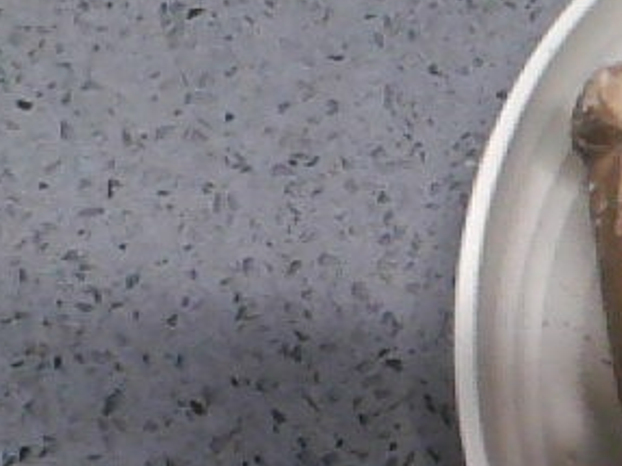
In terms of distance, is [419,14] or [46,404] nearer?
[46,404]

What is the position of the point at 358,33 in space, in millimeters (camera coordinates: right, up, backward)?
(9, 37, -202)

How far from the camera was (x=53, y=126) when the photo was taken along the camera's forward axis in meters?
0.190

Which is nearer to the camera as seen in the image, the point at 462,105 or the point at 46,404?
the point at 46,404

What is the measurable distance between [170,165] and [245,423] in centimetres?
4.7

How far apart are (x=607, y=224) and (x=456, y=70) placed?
56mm

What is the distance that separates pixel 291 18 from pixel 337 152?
2.8cm

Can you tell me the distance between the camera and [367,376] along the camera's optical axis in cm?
17.8

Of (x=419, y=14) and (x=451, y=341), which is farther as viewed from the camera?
(x=419, y=14)

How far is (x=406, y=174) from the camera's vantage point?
0.192 metres

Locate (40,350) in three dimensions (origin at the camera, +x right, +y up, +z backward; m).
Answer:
(-0.043, -0.019, -0.176)

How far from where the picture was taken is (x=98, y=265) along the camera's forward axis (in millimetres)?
182

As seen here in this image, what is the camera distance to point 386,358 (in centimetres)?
18.0

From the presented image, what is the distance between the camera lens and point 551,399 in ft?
0.572

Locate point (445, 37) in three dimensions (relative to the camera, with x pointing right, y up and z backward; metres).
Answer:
(0.026, 0.037, -0.203)

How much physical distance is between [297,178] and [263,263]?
0.67 inches

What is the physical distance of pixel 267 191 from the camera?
18.9 centimetres

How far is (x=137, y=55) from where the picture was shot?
7.73 inches

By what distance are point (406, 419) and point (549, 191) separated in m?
0.046

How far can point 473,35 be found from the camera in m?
0.203
